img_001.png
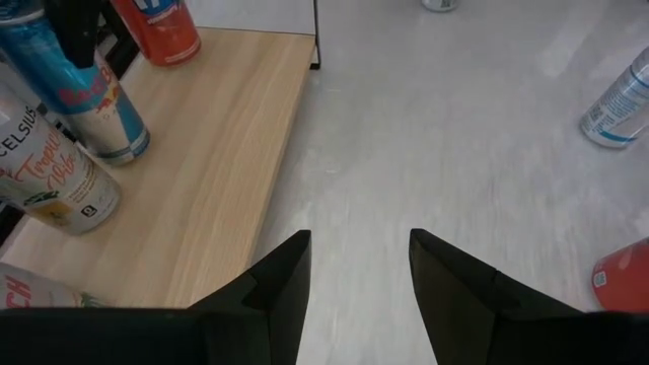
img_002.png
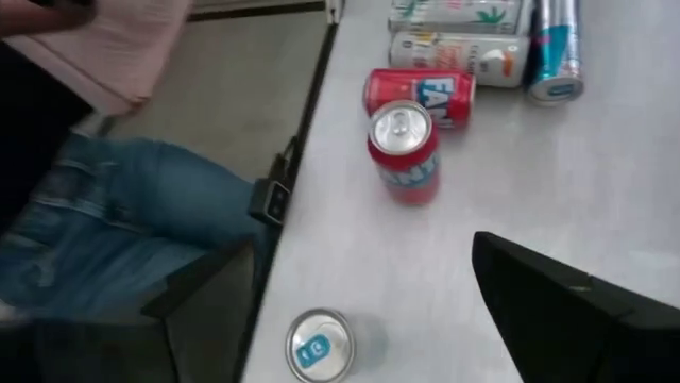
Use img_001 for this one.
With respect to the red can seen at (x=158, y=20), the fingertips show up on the right side of the frame.
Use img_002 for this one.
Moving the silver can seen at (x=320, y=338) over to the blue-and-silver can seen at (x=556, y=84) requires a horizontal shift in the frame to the right.
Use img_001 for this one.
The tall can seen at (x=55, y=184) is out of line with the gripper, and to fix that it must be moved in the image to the right.
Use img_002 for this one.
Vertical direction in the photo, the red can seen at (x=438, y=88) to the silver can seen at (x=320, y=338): down.
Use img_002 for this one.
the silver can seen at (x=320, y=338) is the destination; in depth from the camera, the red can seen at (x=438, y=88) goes closer
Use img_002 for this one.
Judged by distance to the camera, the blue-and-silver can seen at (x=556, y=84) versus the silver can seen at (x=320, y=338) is farther.
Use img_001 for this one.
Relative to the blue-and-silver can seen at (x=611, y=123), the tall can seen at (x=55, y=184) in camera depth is closer.
